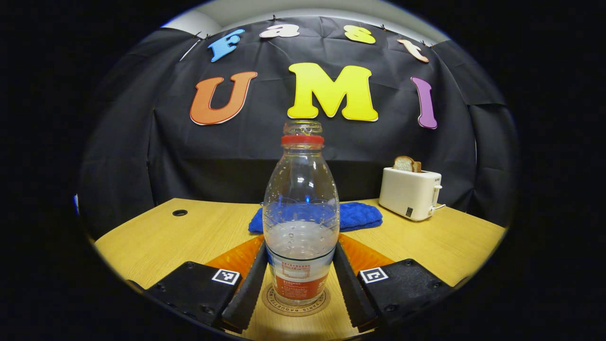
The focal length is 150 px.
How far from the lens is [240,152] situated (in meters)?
0.486

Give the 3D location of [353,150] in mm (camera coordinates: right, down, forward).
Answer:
(188, -92, 503)

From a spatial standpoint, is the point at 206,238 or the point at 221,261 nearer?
the point at 221,261

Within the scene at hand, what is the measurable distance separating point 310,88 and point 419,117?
48.9cm

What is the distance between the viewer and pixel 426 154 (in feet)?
1.603

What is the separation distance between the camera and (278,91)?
47.8 centimetres

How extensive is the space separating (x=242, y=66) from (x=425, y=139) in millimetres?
879

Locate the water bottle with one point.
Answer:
(301, 223)

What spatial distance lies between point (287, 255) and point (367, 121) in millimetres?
554

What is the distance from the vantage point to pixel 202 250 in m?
0.211

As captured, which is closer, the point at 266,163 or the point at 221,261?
the point at 221,261

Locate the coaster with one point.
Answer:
(297, 310)

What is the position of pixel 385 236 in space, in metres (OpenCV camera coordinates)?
(0.195, 0.162, 0.280)

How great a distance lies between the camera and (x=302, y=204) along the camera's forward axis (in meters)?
0.095

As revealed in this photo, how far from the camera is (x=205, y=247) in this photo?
8.74 inches

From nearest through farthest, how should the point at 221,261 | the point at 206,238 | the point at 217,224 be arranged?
the point at 221,261
the point at 206,238
the point at 217,224

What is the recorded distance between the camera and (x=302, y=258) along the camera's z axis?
9.2cm

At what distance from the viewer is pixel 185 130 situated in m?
0.463

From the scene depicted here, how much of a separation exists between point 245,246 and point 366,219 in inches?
11.93
